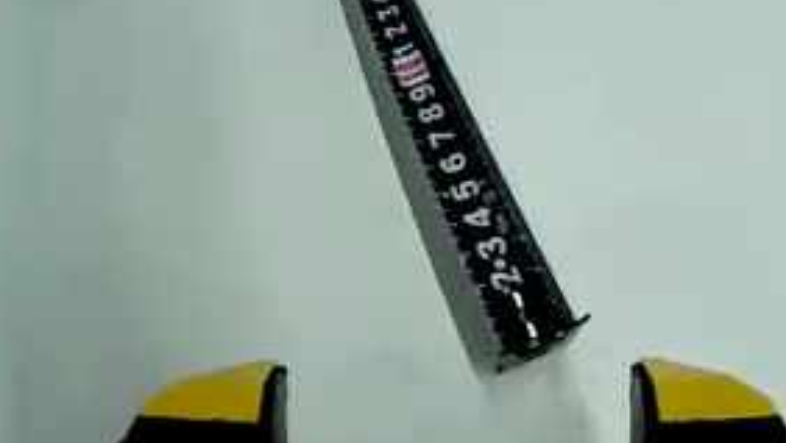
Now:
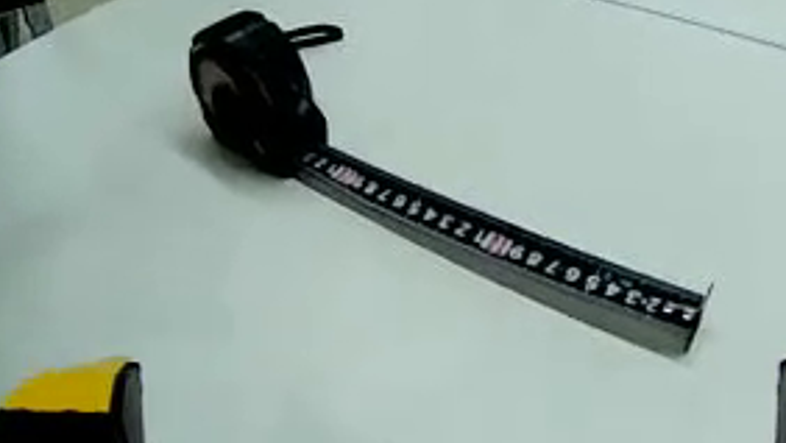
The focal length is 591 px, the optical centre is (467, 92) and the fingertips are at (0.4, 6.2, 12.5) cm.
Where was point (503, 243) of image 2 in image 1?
[416, 72]
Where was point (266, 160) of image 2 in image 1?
out of view
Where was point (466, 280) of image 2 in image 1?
[356, 91]
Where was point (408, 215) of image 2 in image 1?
out of view
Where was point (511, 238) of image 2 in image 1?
[430, 72]
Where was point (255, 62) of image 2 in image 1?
out of view
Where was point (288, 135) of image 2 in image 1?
out of view
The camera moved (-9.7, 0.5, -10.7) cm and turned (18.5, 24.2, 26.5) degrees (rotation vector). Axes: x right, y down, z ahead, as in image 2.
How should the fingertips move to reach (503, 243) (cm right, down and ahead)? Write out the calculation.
In image 1: (416, 72)
Lens distortion: small
Without the rotation = (416, 72) rotated by (-18.5, -24.2, -26.5) degrees = (180, 371)
Shift in x = 180 - 503 = -323 px
Pixels from centre = 180 - 467 = -287 px
Depth = (focal length * move right - pixels from centre * move ahead) / shift = (591 * (-9.7) - (-287) * (-10.7)) / (-323) = (-5732.7 - 3070.9) / (-323) = -8803.6 / (-323) = 27.3 cm
Right of the camera: about 1.7 cm
Down from the camera: about 7.1 cm
Offset = (right, down, depth) - fingertips = (1.7, 7.1, 27.3) - (0.4, 6.2, 12.5) = (1.3, 0.9, 14.8) cm
If I closed now, would that point be between the fingertips? no
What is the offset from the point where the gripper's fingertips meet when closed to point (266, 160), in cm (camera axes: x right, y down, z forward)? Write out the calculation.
In image 1: out of view, so can't triangulate
Depth by eye: about 32.7 cm
Right of the camera: about -11.7 cm
Down from the camera: about 3.9 cm
Offset = (right, down, depth) - fingertips = (-11.7, 3.9, 32.7) - (0.4, 6.2, 12.5) = (-12.1, -2.3, 20.2) cm
If I closed now, would that point be between the fingertips? no
